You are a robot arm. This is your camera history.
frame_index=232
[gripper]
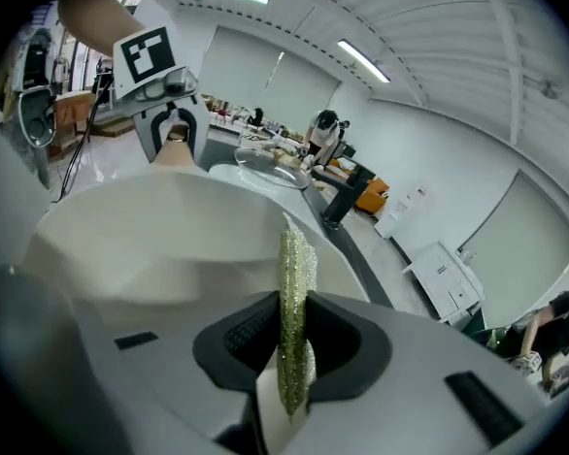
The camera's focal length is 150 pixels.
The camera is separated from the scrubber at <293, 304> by 9.2 cm.
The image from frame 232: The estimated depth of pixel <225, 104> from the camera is 292.8 cm.
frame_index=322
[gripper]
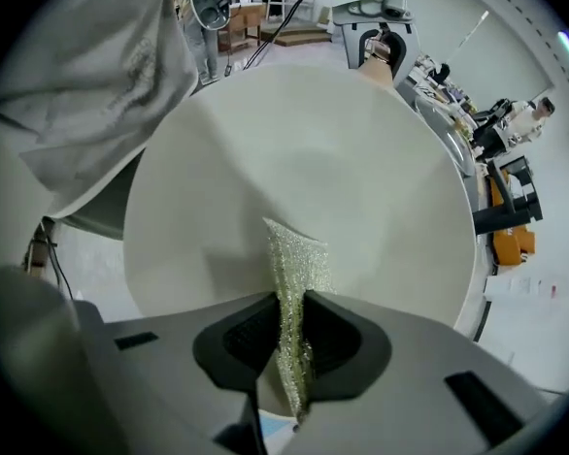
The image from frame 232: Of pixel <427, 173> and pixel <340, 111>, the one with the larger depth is pixel <340, 111>.
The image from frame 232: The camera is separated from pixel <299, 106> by 328.9 cm.
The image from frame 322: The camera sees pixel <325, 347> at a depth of 7.2 cm.
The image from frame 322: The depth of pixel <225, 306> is 7.7 cm.
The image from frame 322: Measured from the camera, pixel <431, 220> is 14.6 cm away.
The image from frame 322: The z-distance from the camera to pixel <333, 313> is 7.1 cm.
